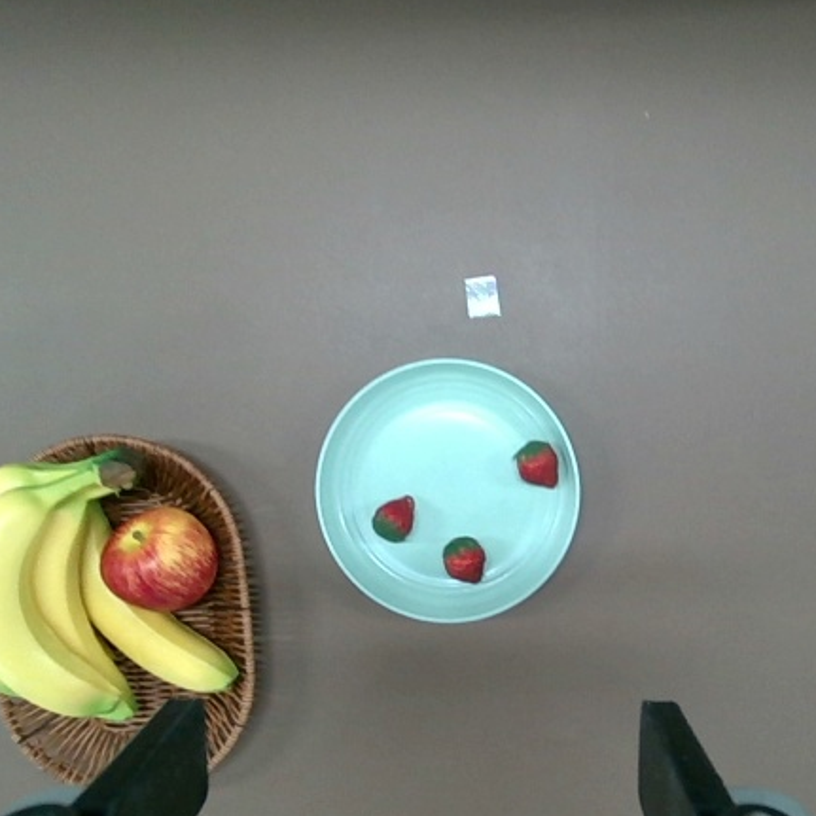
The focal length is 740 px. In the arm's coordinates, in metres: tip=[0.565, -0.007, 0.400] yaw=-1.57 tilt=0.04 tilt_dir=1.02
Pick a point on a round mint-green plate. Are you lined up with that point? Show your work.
Round mint-green plate: at (434, 432)
Going straight down, the gripper lands at: (479, 486)
Offset right in the image: about -0.034 m
Offset up in the image: about 0.042 m
Image right, in the arm's axes = (cos(yaw), sin(yaw)) = (cos(-1.57), sin(-1.57)) = (0.001, -1.000)
Image up, in the arm's axes = (-sin(yaw), cos(yaw)) = (1.000, 0.001)
Move = offset right * image right + offset up * image up = -0.034 * (0.001, -1.000) + 0.042 * (1.000, 0.001) = (0.042, 0.034) m
Target = tip + move = (0.565, -0.007) + (0.042, 0.034) = (0.607, 0.027) m
Distance to move = sqrt(0.042^2 + 0.034^2) = 0.054 m
Lined up (within 0.02 m)? 0.054 >= 0.02, so no
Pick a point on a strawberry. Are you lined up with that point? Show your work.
Strawberry: at (462, 553)
Going straight down, the gripper lands at: (479, 486)
Offset right in the image: about -0.013 m
Offset up in the image: about -0.048 m
Image right, in the arm's axes = (cos(yaw), sin(yaw)) = (cos(-1.57), sin(-1.57)) = (0.001, -1.000)
Image up, in the arm's axes = (-sin(yaw), cos(yaw)) = (1.000, 0.001)
Move = offset right * image right + offset up * image up = -0.013 * (0.001, -1.000) + (-0.048) * (1.000, 0.001) = (-0.048, 0.013) m
Target = tip + move = (0.565, -0.007) + (-0.048, 0.013) = (0.517, 0.006) m
Distance to move = sqrt((-0.048)^2 + 0.013^2) = 0.050 m
Lined up (within 0.02 m)? 0.050 >= 0.02, so no
